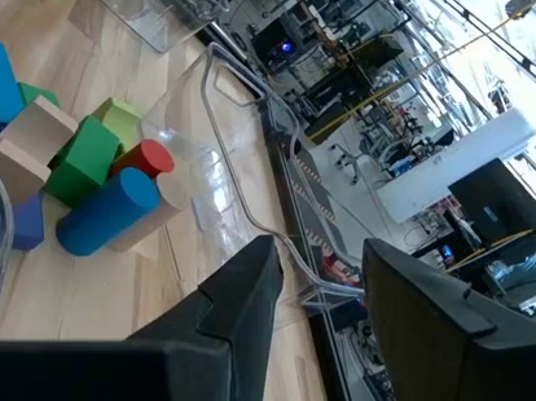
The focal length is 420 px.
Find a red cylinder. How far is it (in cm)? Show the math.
Location: (148, 155)
Edges: (119, 156), (172, 160)
Size in the image = sqrt((172 - 119)^2 + (160 - 156)^2) = 53 px
Real size: about 3.6 cm
Distance from the camera = focal length * real size / size in the image = 420 * 3.6 / 53 = 28.5 cm
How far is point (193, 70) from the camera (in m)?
0.383
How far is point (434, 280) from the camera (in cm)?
7.8
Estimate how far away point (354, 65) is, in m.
4.371
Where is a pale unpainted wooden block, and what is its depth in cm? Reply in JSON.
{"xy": [40, 130], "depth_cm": 24.8}
